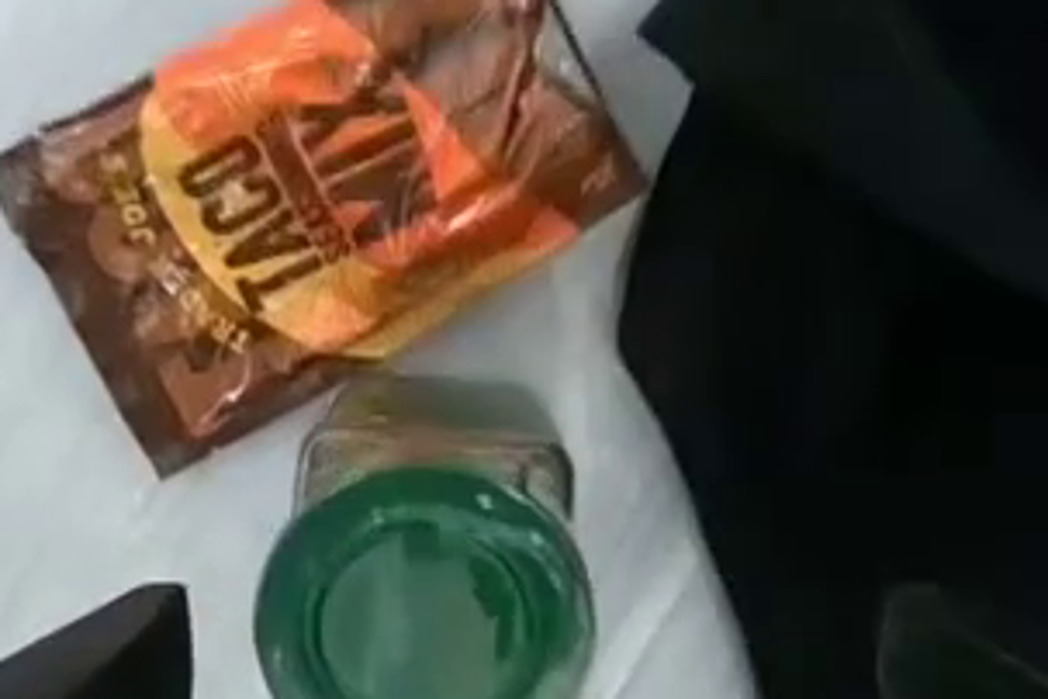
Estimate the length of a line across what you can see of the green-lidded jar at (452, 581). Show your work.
Physical size ≈ 4.3 cm
Opposite edges: (264, 581), (589, 581)
Size in the image = 589 − 264 = 325 px
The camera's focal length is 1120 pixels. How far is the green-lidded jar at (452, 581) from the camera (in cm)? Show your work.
Distance = focal length × physical size ÷ size in the image = 1120 × 4.3 ÷ 325 = 14.8 cm
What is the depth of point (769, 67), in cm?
17.3
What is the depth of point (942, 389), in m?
0.23
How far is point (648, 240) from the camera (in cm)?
23.7
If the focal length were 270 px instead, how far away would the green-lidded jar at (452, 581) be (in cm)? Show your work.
Distance = focal length × physical size ÷ size in the image = 270 × 4.3 ÷ 325 = 3.6 cm
